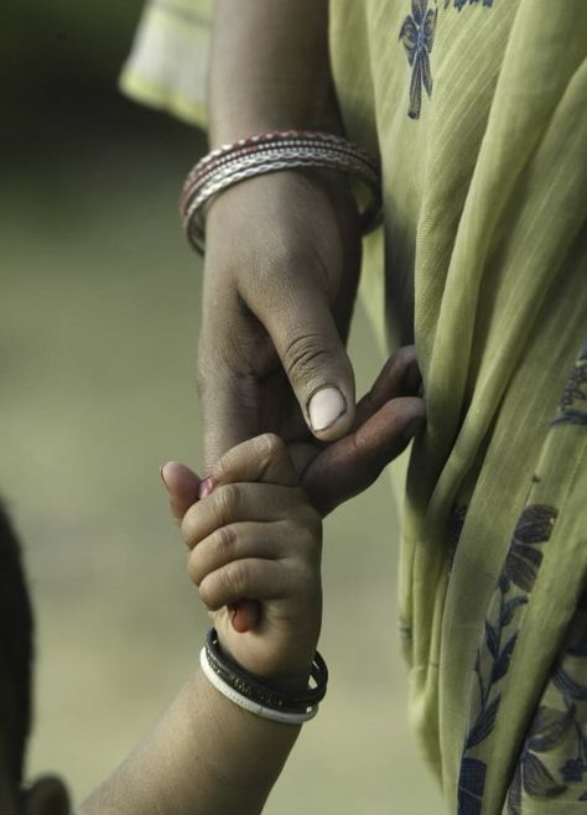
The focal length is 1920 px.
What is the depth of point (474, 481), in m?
0.635
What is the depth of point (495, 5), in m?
0.598
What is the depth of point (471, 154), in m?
0.611
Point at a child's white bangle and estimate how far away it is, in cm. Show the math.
Location: (250, 702)
Edges: (200, 664), (302, 723)
Apparent size = sqrt((302 - 200)^2 + (723 - 664)^2) = 118 px
Physical size: about 4.0 cm
Depth = focal length * physical size / apparent size = 1920 * 4.0 / 118 = 65.1 cm
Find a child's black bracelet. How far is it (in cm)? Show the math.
Location: (260, 690)
Edges: (201, 664), (317, 706)
Apparent size = sqrt((317 - 201)^2 + (706 - 664)^2) = 123 px
Physical size: about 4.2 cm
Depth = focal length * physical size / apparent size = 1920 * 4.2 / 123 = 65.6 cm
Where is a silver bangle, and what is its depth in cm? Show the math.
Location: (273, 160)
Edges: (183, 185), (369, 157)
Apparent size = sqrt((369 - 183)^2 + (185 - 157)^2) = 188 px
Physical size: about 7.2 cm
Depth = focal length * physical size / apparent size = 1920 * 7.2 / 188 = 73.5 cm
